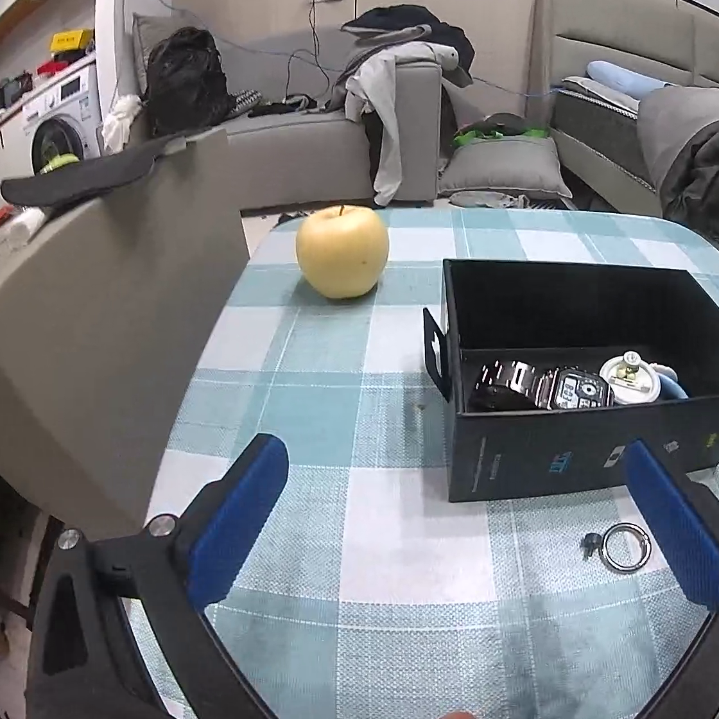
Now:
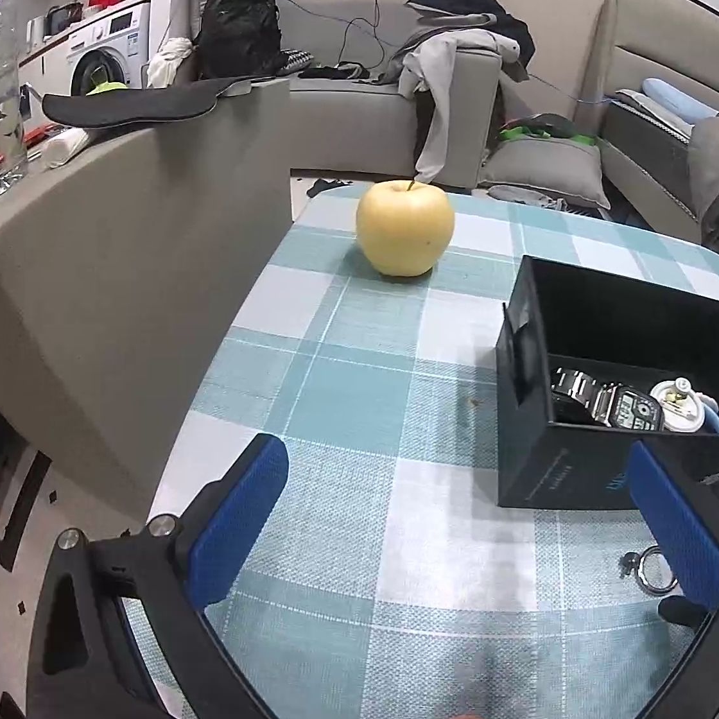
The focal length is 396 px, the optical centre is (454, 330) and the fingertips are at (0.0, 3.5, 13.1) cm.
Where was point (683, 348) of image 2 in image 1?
[629, 322]
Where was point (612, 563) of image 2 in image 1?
[573, 546]
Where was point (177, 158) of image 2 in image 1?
[128, 220]
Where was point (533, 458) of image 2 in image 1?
[457, 450]
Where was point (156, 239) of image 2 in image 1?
[119, 298]
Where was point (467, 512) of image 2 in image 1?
[419, 511]
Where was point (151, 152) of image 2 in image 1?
[102, 219]
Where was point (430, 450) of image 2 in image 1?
[381, 457]
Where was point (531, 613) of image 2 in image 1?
[492, 602]
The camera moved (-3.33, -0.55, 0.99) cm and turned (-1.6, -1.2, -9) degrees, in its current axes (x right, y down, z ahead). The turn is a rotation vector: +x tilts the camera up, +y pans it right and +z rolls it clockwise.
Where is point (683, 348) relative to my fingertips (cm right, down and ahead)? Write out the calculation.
Match in image 1: (629, 322)
Lens distortion: too large to triangulate
Depth: about 25.5 cm
Right of the camera: about 16.8 cm
Down from the camera: about 1.4 cm
Offset = (right, down, depth) - fingertips = (16.8, 1.4, 25.5) - (0.0, 3.5, 13.1) = (16.8, -2.1, 12.4) cm
If I closed now, would that point be between the fingertips? no
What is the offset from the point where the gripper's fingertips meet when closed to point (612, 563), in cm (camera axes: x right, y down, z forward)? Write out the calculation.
Match in image 1: (573, 546)
Lens distortion: too large to triangulate
Depth: about 16.1 cm
Right of the camera: about 7.9 cm
Down from the camera: about 11.6 cm
Offset = (right, down, depth) - fingertips = (7.9, 11.6, 16.1) - (0.0, 3.5, 13.1) = (7.9, 8.1, 3.0) cm
If I closed now, would that point be between the fingertips? no
